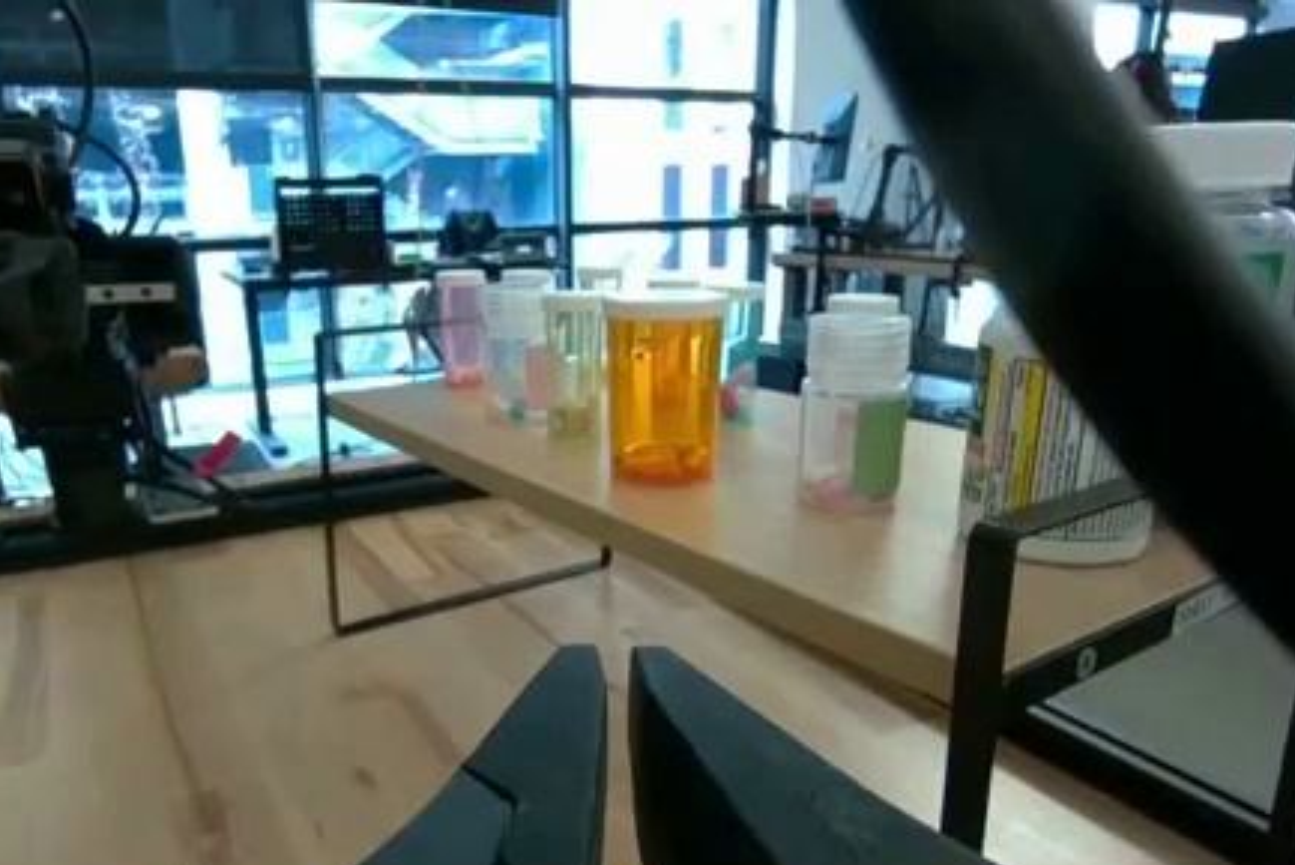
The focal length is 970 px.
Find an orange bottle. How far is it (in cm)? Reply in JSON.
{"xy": [662, 327], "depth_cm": 34.8}
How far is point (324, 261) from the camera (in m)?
4.047
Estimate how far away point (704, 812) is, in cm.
7.9
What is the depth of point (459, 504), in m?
0.810
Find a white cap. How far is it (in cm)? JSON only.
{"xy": [1242, 160], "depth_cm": 29.5}
